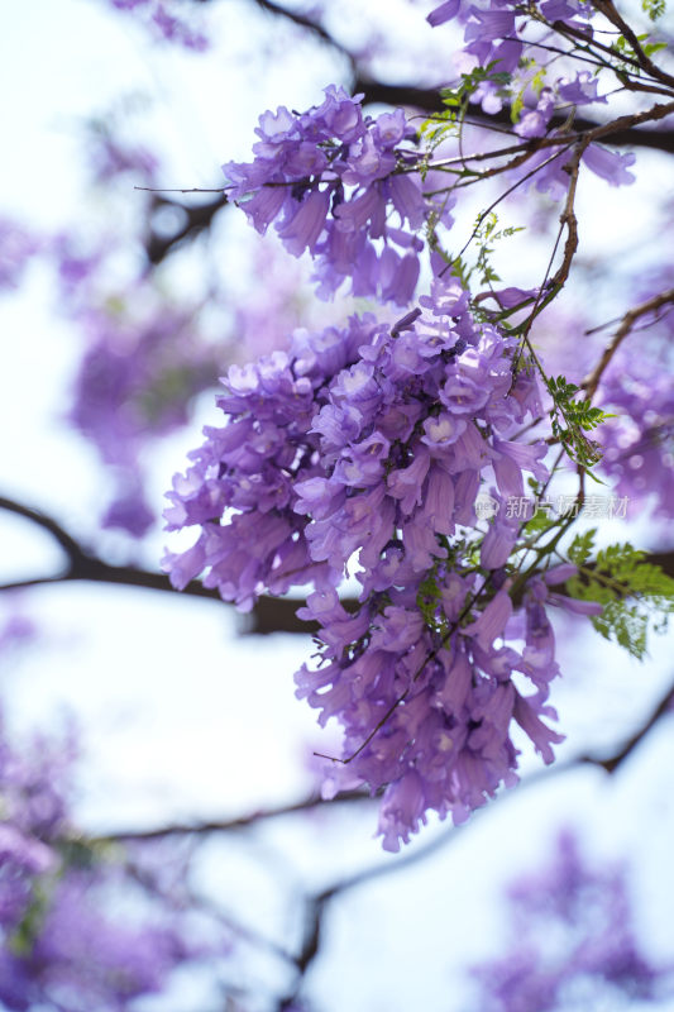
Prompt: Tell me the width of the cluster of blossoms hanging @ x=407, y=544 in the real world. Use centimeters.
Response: 27.0 centimeters

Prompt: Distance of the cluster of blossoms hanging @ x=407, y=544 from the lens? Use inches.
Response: 37.0 inches

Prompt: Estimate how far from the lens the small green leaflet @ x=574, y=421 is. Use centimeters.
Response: 97.6 centimeters

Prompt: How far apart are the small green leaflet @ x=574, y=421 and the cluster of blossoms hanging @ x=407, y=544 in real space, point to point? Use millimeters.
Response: 146 millimeters

